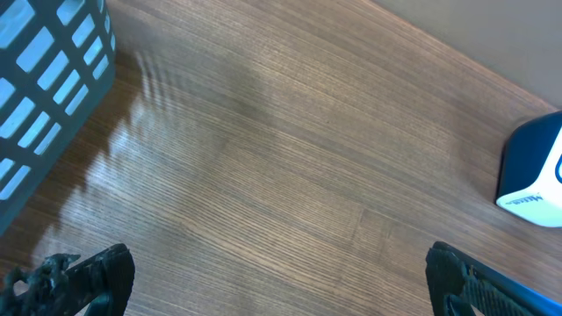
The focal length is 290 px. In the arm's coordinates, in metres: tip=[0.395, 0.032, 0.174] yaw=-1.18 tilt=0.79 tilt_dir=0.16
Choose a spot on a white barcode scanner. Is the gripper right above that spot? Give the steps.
White barcode scanner: pixel (529, 184)
Going straight down, the gripper lands at: (235, 252)
Offset right in the image ~ 0.313 m
Offset up in the image ~ 0.073 m
Image right, in the arm's axes = (cos(yaw), sin(yaw)) = (cos(-1.18), sin(-1.18)) = (0.381, -0.925)
Image up, in the arm's axes = (-sin(yaw), cos(yaw)) = (0.925, 0.381)
Move = offset right * image right + offset up * image up = 0.313 * (0.381, -0.925) + 0.073 * (0.925, 0.381) = (0.187, -0.262) m
Target = tip + move = (0.395, 0.032) + (0.187, -0.262) = (0.582, -0.230) m
Length of the move = sqrt(0.187**2 + (-0.262)**2) = 0.322 m
Lined up (within 0.02 m)? 0.322 >= 0.02, so no
